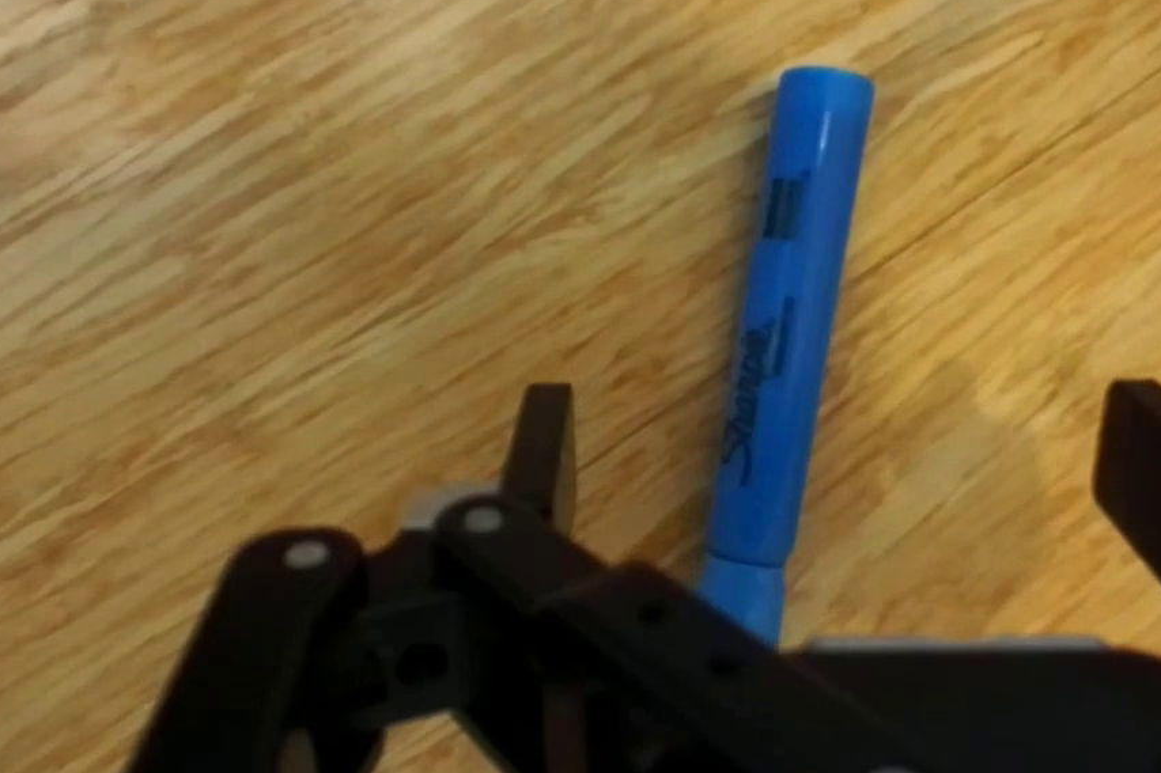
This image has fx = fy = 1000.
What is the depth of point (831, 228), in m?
0.180
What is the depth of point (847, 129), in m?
0.181
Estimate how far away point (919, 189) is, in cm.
20.2
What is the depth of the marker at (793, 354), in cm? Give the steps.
Actual size ≈ 1.6 cm
Endpoints: (736, 344), (826, 360)
Size in the image = sqrt((826 - 736)^2 + (360 - 344)^2) = 91 px
Depth = focal length * actual size / size in the image = 1000 * 1.6 / 91 = 17.6 cm
